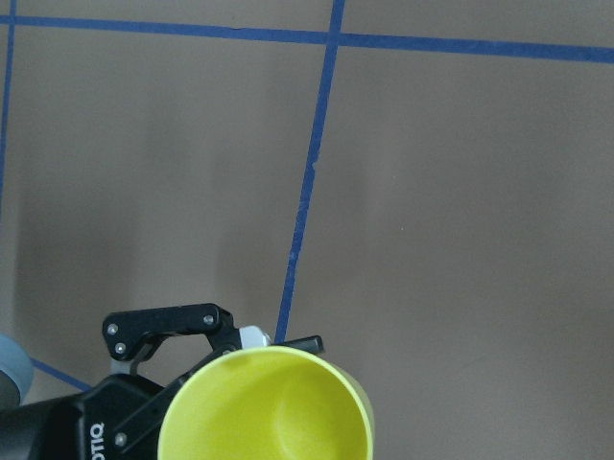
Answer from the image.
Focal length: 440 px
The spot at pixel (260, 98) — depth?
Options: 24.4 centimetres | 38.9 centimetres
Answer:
38.9 centimetres
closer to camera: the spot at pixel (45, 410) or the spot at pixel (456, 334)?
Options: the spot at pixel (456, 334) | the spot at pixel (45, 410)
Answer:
the spot at pixel (45, 410)
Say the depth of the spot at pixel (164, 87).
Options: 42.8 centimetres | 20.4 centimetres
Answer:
42.8 centimetres
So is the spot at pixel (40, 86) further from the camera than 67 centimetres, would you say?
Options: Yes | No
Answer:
No
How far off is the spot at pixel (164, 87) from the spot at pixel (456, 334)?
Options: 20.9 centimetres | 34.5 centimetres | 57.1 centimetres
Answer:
34.5 centimetres
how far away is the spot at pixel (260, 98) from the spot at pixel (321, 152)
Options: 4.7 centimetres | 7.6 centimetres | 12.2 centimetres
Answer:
7.6 centimetres
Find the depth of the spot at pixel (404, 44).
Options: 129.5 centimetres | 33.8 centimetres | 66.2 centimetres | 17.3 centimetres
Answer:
33.8 centimetres
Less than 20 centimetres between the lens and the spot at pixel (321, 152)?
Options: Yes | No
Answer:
No
